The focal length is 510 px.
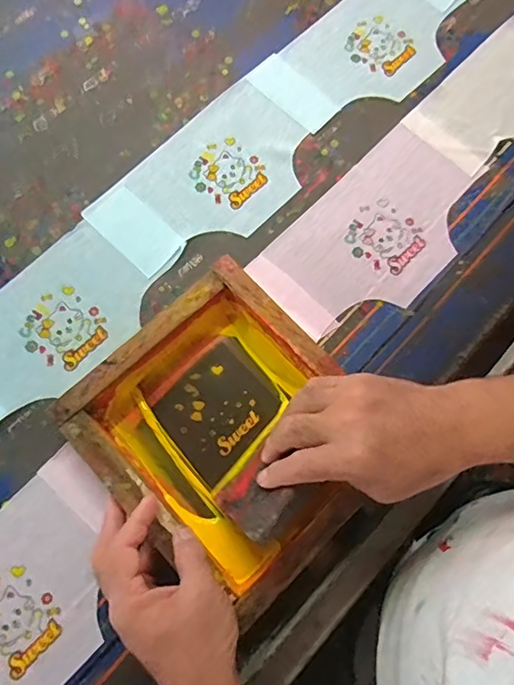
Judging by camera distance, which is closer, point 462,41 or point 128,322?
point 128,322

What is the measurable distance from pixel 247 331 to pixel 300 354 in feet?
0.25

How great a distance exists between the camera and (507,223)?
580mm

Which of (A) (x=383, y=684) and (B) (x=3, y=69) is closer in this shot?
(A) (x=383, y=684)

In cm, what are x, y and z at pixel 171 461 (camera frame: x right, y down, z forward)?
(-8.3, 11.5, 49.5)

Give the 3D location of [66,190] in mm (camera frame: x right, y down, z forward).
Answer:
(-214, -171, 573)

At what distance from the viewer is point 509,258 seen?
1.886 feet

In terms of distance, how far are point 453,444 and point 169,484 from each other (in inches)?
10.36

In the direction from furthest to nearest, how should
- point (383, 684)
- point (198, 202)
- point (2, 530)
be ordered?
1. point (198, 202)
2. point (2, 530)
3. point (383, 684)

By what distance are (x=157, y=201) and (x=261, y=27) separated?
0.918 feet

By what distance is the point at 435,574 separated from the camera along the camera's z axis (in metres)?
0.42

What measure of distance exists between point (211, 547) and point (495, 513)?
0.25 metres

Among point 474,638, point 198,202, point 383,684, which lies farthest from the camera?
point 198,202

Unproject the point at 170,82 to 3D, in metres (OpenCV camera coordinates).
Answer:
(-0.105, -0.315, 0.617)

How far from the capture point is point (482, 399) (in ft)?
1.25

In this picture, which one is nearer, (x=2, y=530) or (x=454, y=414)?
(x=454, y=414)

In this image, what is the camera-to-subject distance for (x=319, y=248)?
55.7cm

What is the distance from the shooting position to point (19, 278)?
0.54 meters

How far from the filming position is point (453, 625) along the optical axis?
0.36 meters

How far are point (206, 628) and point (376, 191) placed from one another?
0.47 metres

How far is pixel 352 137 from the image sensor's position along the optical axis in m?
0.60

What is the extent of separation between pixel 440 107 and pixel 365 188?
0.473ft

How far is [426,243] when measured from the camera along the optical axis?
22.25 inches
